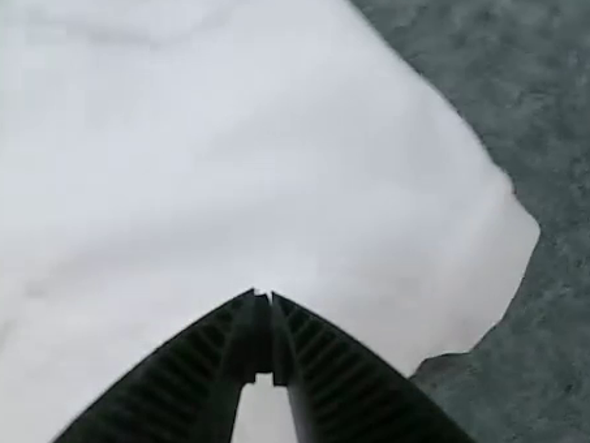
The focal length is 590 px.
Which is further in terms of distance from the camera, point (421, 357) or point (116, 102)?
point (421, 357)

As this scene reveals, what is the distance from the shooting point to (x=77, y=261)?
0.177 metres

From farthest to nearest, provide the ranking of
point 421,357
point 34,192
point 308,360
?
point 421,357 → point 34,192 → point 308,360

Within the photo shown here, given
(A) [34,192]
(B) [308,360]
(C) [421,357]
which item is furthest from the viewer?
(C) [421,357]

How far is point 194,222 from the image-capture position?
0.598 ft

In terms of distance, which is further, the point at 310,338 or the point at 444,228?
the point at 444,228

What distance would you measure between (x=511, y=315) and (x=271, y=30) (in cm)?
12.7

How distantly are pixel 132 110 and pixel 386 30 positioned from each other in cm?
8.1

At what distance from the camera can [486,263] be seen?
0.667 feet

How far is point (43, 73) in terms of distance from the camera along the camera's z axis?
0.168 m

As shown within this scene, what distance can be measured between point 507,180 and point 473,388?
75 millimetres

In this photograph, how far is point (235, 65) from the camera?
17.8 cm

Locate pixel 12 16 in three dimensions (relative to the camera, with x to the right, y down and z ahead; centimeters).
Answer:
(-7.8, -5.6, 16.6)

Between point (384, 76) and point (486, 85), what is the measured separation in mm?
35

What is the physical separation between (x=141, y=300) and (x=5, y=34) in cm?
8.4

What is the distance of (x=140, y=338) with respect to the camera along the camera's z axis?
184mm

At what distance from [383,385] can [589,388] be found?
156 mm

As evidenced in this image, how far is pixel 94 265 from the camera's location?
17.8cm

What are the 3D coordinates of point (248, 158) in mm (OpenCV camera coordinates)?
(-14, -19, 182)

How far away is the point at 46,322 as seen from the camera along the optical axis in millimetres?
178

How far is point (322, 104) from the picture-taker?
0.604 ft

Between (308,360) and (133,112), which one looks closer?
(308,360)

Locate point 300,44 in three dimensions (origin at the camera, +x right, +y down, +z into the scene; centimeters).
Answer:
(0.2, -5.4, 18.0)
